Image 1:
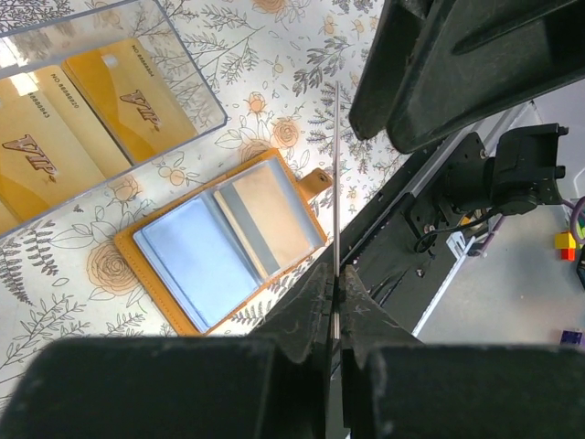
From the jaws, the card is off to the left as seen in the photo.
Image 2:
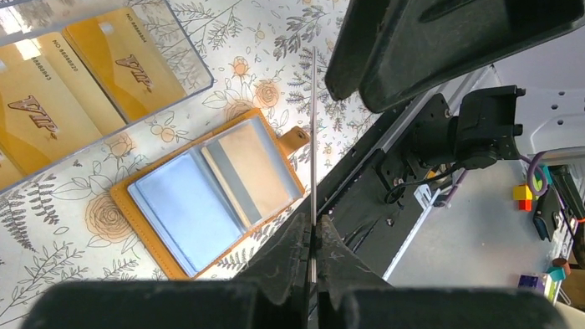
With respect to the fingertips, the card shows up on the left side of the frame.
